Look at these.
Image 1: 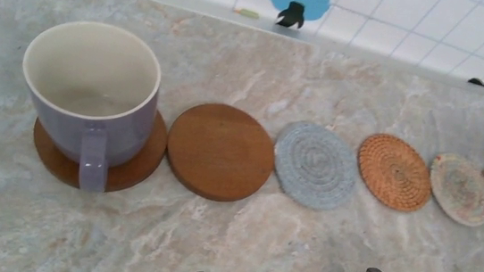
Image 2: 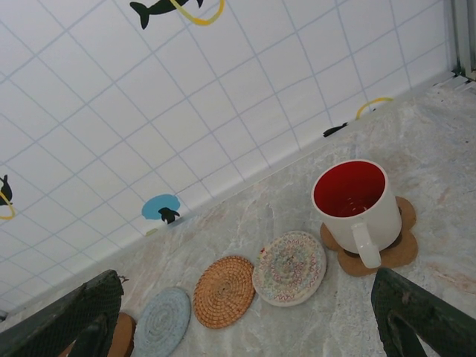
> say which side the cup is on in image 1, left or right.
left
